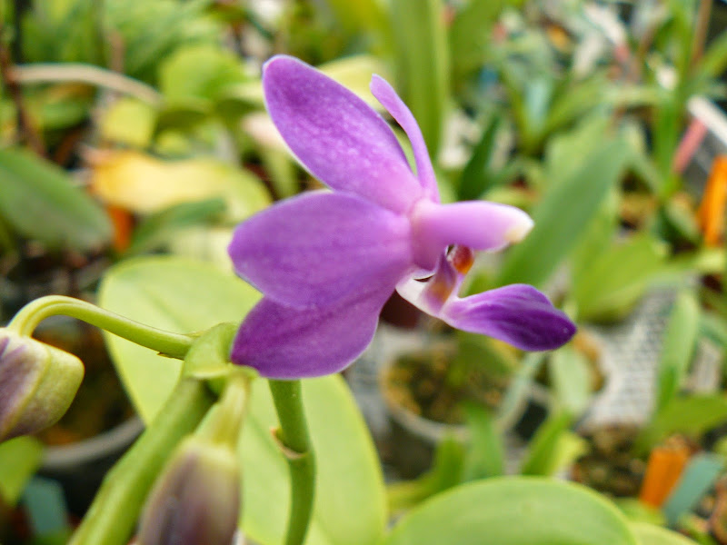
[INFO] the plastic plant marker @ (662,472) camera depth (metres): 0.31
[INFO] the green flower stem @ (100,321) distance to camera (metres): 0.13
